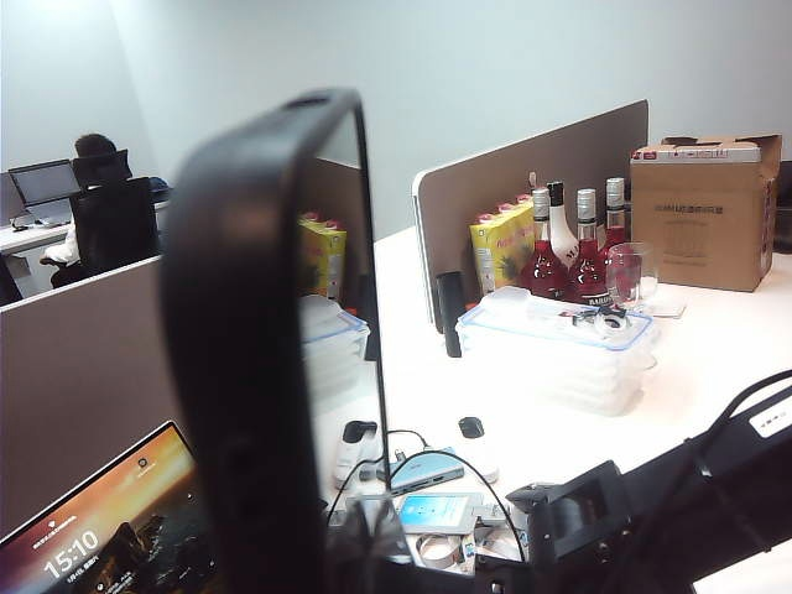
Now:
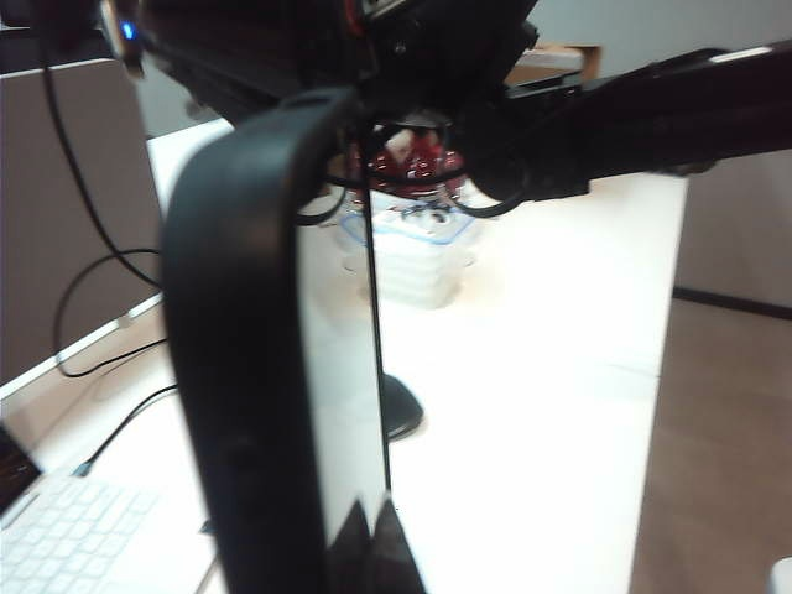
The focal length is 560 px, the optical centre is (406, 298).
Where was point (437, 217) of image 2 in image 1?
[611, 322]
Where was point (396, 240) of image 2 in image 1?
[569, 347]
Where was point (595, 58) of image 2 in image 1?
[774, 148]
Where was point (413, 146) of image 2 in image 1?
[580, 251]
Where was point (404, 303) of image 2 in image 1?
[580, 410]
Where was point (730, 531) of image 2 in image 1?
out of view
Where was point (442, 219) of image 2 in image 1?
[617, 324]
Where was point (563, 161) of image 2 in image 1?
moved
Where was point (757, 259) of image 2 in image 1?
out of view
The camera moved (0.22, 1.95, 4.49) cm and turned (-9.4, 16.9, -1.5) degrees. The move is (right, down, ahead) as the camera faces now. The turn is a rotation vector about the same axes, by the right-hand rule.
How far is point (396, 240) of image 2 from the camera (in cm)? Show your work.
In image 1: (569, 347)
Lens distortion: small
Without the rotation = (569, 347) rotated by (9.4, -16.9, 1.5) degrees = (399, 256)
Disparity in y = 256 - 240 = 16 px
Pixels from centre = 256 - 298 = -42 px
Depth = (focal length * move down - pixels from centre * move ahead) / disparity = (560 * 1.95 - (-42) * 4.49) / 16 = (1092 - (-188.58)) / 16 = 1280.58 / 16 = 80.0 cm
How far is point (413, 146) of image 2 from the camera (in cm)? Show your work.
In image 1: (580, 251)
Lens distortion: small
Without the rotation = (580, 251) rotated by (9.4, -16.9, 1.5) degrees = (414, 163)
Disparity in y = 163 - 146 = 17 px
Pixels from centre = 163 - 298 = -135 px
Depth = (focal length * move down - pixels from centre * move ahead) / disparity = (560 * 1.95 - (-135) * 4.49) / 17 = (1092 - (-606.15)) / 17 = 1698.15 / 17 = 99.9 cm
